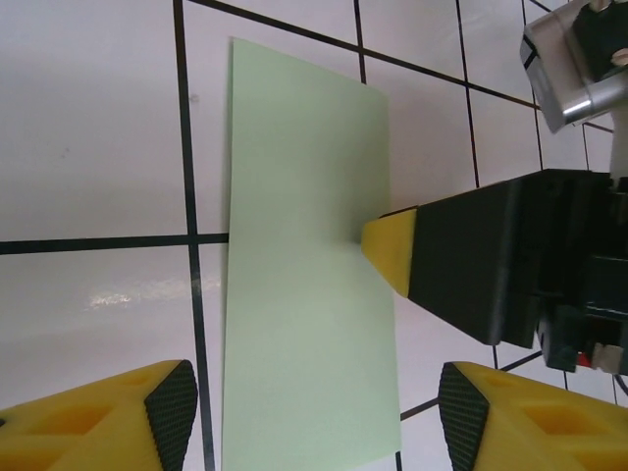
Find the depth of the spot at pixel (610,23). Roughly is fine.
about 129 mm
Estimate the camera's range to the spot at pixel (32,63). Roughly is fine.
about 125 mm
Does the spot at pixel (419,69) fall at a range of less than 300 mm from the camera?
yes
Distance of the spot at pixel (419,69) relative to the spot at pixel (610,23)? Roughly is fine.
about 121 mm
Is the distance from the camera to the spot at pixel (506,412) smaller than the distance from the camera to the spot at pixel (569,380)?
yes
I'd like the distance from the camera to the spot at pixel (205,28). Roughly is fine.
about 161 mm
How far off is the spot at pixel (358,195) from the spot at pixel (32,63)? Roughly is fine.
about 143 mm
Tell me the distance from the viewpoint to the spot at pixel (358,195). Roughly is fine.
about 202 mm
